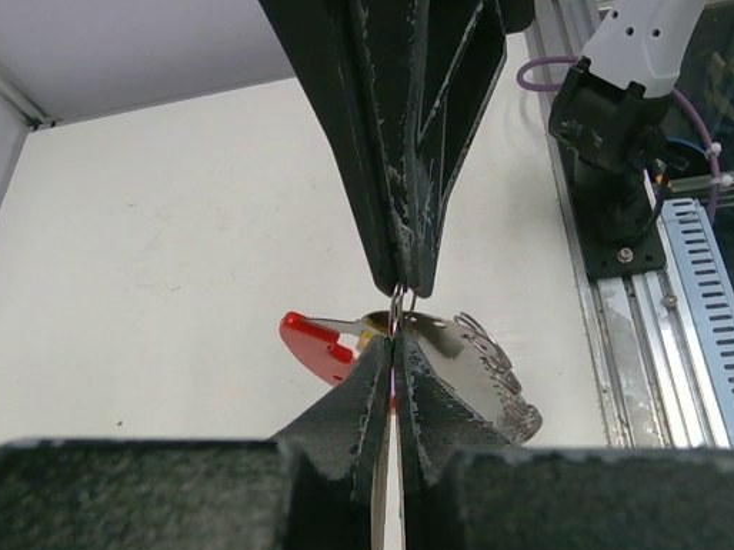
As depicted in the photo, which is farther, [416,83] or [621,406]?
[621,406]

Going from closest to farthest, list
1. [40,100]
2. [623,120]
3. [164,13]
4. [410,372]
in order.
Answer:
[410,372], [623,120], [164,13], [40,100]

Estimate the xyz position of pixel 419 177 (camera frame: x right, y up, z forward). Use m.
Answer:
(0.013, 0.023, 0.134)

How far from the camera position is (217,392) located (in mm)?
548

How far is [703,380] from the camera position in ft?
1.429

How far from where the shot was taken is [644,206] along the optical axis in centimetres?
50.2

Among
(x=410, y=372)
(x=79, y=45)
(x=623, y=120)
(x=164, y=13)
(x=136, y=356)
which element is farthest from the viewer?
(x=79, y=45)

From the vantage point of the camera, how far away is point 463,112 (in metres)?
0.153

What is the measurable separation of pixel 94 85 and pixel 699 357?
0.836m

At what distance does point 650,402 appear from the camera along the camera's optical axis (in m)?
0.440

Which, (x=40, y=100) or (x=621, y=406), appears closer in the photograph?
(x=621, y=406)

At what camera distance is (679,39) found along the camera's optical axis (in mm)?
382

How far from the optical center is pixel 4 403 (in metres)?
0.609

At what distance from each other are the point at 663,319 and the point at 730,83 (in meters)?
0.284

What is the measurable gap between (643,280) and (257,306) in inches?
14.68

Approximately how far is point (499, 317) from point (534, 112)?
249 mm

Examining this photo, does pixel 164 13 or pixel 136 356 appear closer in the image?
pixel 136 356

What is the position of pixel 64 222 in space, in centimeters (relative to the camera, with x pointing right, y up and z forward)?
(-37.8, 6.6, 71.7)

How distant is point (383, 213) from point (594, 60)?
36.1 centimetres

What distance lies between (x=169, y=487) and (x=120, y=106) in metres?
0.934

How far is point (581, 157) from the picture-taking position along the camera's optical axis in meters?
0.488

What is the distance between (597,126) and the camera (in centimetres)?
42.6

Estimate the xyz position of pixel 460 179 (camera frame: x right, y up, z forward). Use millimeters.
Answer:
(99, 101, 590)
